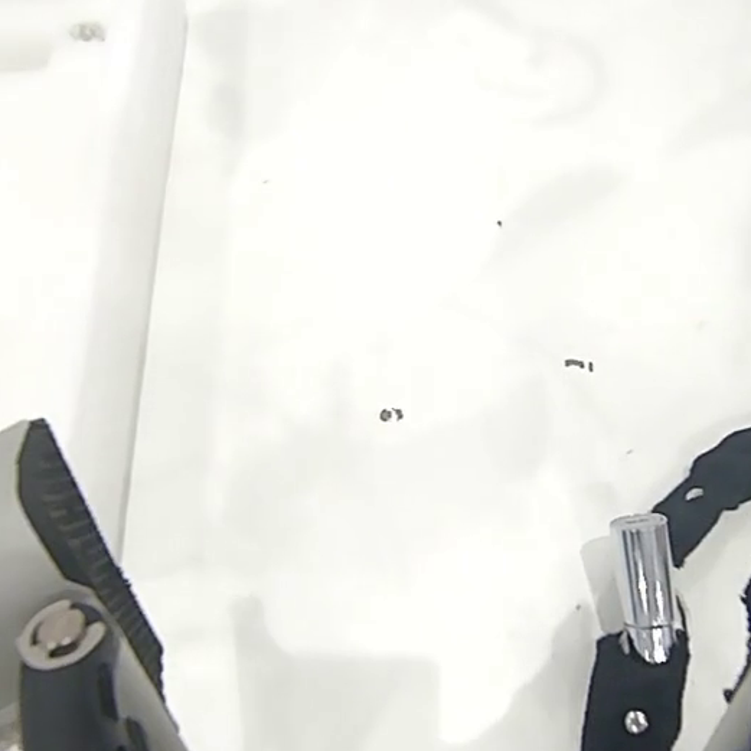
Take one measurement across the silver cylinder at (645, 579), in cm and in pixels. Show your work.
True size ≈ 4.9 cm
Edge pixels: (639, 515), (655, 663)
Apparent size = √((655 − 639)² + (663 − 515)²) = 149 px
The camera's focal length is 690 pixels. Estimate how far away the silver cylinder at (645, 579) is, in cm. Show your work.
Depth = focal length × true size / apparent size = 690 × 4.9 / 149 = 22.7 cm
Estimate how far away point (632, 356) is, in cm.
29.1
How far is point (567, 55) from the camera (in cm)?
34.8
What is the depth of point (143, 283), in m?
0.293
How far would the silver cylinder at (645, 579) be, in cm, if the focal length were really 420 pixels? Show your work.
Depth = focal length × true size / apparent size = 420 × 4.9 / 149 = 13.8 cm
